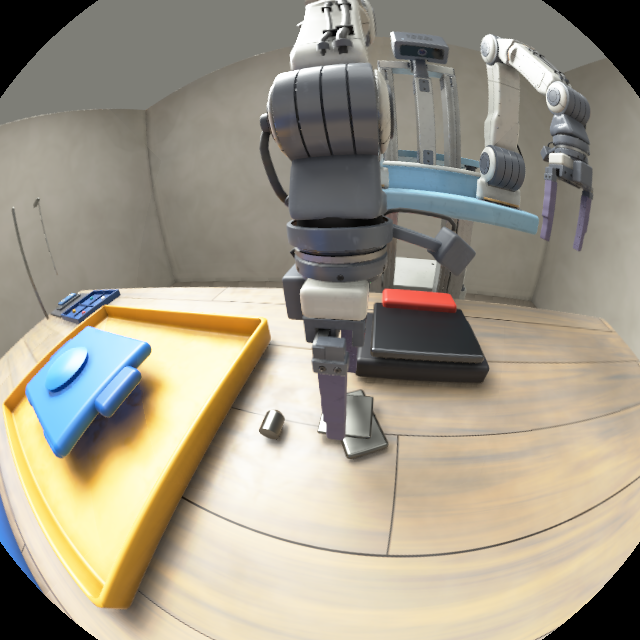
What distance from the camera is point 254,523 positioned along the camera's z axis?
16.0cm

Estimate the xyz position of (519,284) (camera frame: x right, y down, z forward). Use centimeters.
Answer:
(216.5, -38.5, 188.0)

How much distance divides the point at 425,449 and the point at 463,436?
0.054 metres

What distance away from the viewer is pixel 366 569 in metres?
0.117

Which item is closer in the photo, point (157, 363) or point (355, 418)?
point (355, 418)

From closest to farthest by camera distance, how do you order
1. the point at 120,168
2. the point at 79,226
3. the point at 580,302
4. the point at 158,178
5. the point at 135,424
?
the point at 135,424 < the point at 580,302 < the point at 79,226 < the point at 120,168 < the point at 158,178

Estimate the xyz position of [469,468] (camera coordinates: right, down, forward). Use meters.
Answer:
(0.165, 0.164, 0.185)

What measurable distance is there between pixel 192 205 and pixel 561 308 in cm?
407.1

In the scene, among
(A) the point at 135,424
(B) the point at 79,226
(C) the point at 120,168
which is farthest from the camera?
(C) the point at 120,168

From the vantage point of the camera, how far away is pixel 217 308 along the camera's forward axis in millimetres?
525

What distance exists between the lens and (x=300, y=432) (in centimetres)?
25.4

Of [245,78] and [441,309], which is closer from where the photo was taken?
[441,309]

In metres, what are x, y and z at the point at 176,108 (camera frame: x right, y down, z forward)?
(-1.659, -2.445, 1.545)

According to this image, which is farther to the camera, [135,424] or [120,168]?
[120,168]

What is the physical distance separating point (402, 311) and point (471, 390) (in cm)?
16.5

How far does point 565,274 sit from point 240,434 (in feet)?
8.766

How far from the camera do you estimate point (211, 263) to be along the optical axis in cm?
262.9

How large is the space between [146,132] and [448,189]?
11.539 feet

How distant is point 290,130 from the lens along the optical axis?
0.093 metres

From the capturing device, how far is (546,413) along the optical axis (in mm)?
208

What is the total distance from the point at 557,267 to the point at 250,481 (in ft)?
9.108

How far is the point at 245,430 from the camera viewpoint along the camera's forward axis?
25.7 centimetres

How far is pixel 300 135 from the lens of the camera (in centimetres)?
9.6
